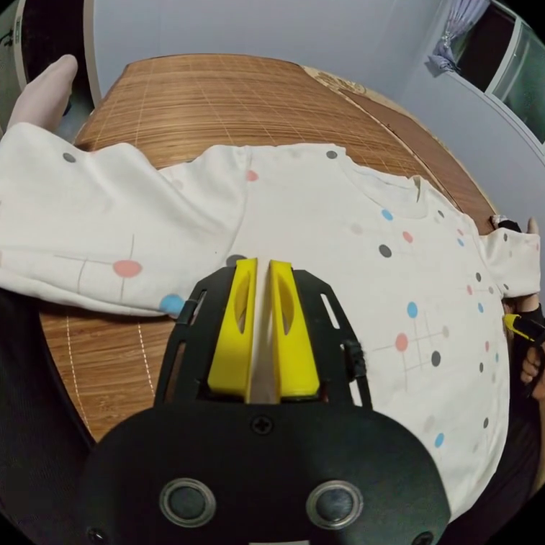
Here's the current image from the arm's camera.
From the look of it, the surface at 267,176 is 24.5 centimetres from the camera.
The surface at 392,302 and the surface at 158,101 differ in depth, and the closer of them is the surface at 392,302.
Between the surface at 150,253 and the surface at 430,349, the one that comes first in depth is the surface at 150,253.
The estimated depth of the surface at 80,274 from the camera is 10.4 centimetres.
In camera coordinates, the surface at 353,132 has a depth of 42.5 centimetres.
